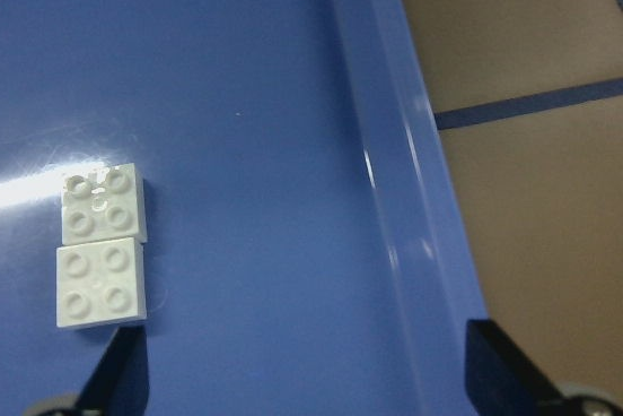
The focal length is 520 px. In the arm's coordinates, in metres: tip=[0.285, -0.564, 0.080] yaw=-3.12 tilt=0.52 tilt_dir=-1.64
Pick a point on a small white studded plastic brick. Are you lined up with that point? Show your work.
Small white studded plastic brick: pixel (99, 275)
Where the gripper would land: (286, 344)
Gap right in the image ≈ -0.077 m
Gap up in the image ≈ 0.028 m
Image right, in the arm's axes = (cos(yaw), sin(yaw)) = (cos(-3.12), sin(-3.12)) = (-1.000, -0.022)
Image up, in the arm's axes = (-sin(yaw), cos(yaw)) = (0.022, -1.000)
Move = gap right × image right + gap up × image up = -0.077 × (-1.000, -0.022) + 0.028 × (0.022, -1.000) = (0.078, -0.026) m
New position = tip + move = (0.285, -0.564) + (0.078, -0.026) = (0.363, -0.590) m
Distance to move = √(0.078² + (-0.026)²) = 0.082 m
Lined up (within 0.02 m)? 0.082 ≥ 0.02, so no
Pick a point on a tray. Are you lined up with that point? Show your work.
Tray: pixel (215, 42)
Where the gripper would land: (286, 344)
Gap right in the image ≈ -0.033 m
Gap up in the image ≈ 0.150 m
Image right, in the arm's axes = (cos(yaw), sin(yaw)) = (cos(-3.12), sin(-3.12)) = (-1.000, -0.022)
Image up, in the arm's axes = (-sin(yaw), cos(yaw)) = (0.022, -1.000)
Move = gap right × image right + gap up × image up = -0.033 × (-1.000, -0.022) + 0.150 × (0.022, -1.000) = (0.036, -0.149) m
New position = tip + move = (0.285, -0.564) + (0.036, -0.149) = (0.321, -0.713) m
Distance to move = √(0.036² + (-0.149)²) = 0.153 m
Lined up (within 0.02 m)? 0.153 ≥ 0.02, so no
